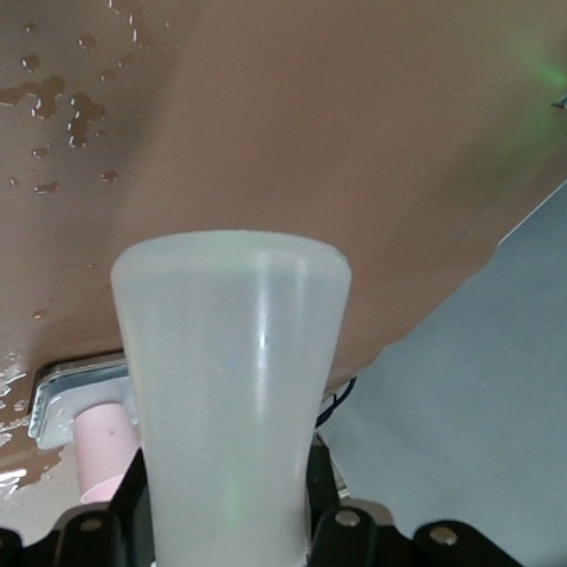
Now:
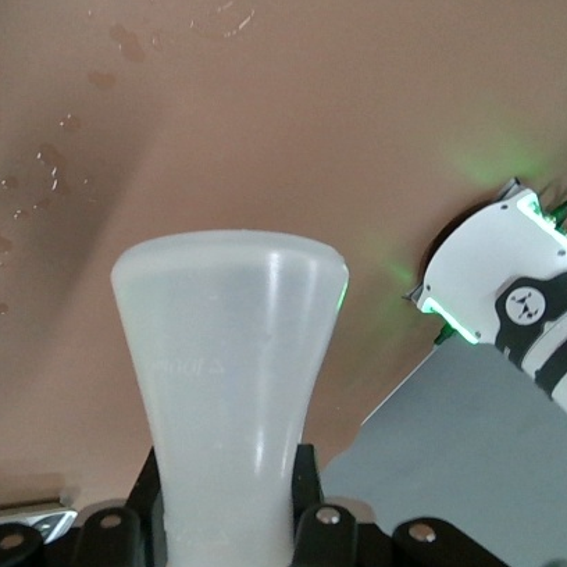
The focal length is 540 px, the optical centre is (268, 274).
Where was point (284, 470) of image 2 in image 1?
moved
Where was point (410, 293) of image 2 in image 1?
[563, 99]
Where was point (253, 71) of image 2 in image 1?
out of view
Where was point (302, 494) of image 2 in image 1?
on the gripper
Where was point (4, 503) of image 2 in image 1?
hidden
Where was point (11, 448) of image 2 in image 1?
hidden
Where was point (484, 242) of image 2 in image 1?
out of view
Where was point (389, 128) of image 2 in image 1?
out of view
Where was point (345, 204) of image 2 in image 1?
out of view
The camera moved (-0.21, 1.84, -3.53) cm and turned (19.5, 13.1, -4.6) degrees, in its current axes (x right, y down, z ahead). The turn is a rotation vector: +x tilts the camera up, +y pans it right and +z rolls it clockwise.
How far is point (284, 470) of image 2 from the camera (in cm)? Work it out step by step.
Match in image 1: it moved, so can't triangulate
Depth by eye ≈ 12.8 cm
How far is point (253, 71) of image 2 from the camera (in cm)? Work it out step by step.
Match in image 1: out of view, so can't triangulate
Depth by eye ≈ 34.8 cm
